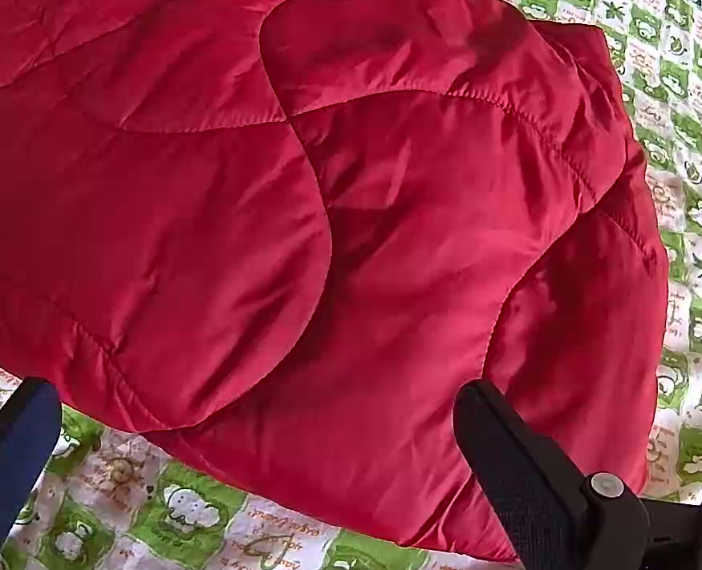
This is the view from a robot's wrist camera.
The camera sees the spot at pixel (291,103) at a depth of 18.3 cm.
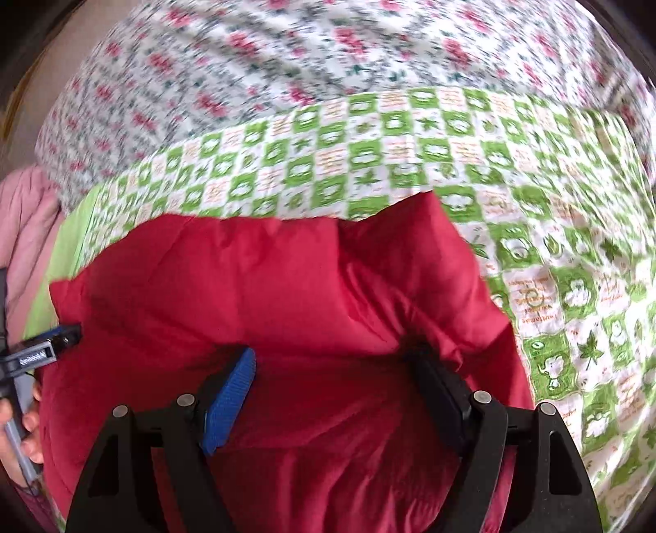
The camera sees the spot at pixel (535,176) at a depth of 19.2 cm.
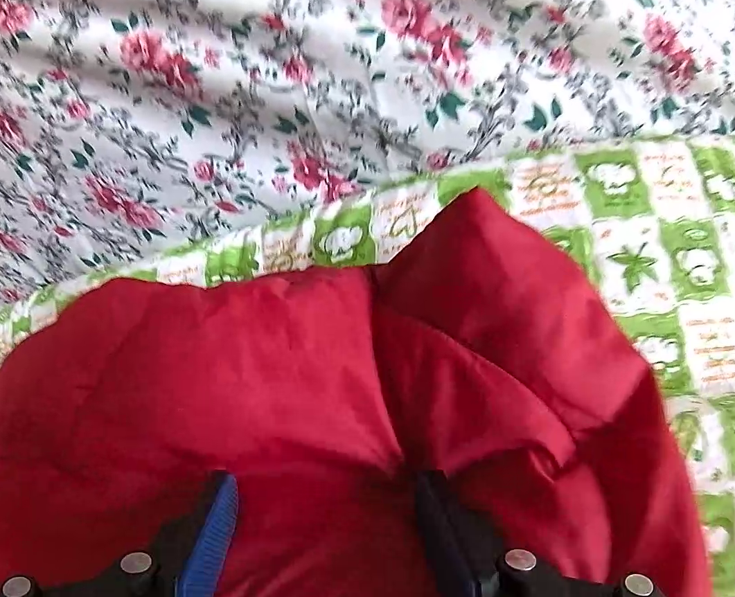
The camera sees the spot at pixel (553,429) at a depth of 10.1 cm.
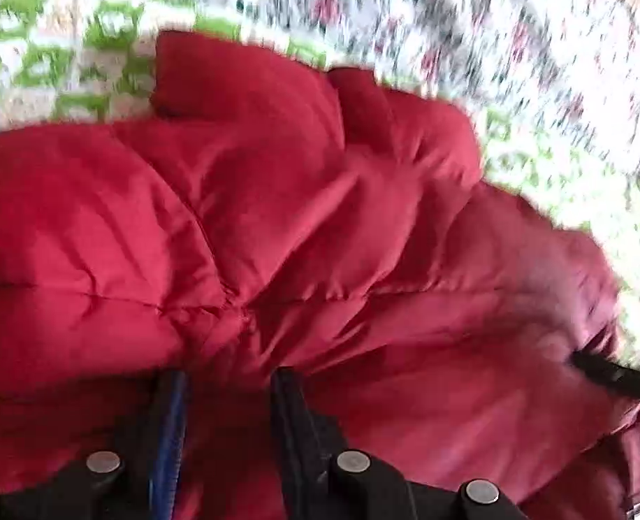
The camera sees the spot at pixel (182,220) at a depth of 12.5 cm.
